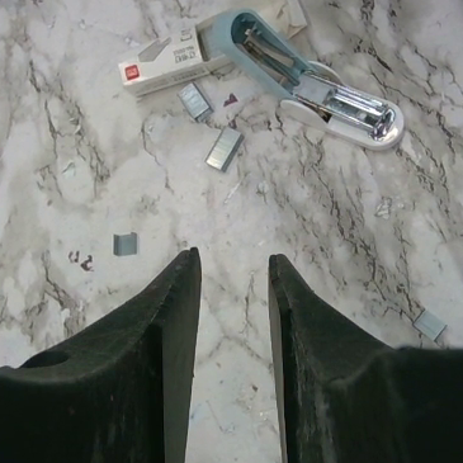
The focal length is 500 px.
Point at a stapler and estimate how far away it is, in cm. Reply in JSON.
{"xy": [313, 95], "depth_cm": 27.1}
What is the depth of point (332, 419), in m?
0.049
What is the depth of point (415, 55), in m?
0.279
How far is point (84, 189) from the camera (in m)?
0.328
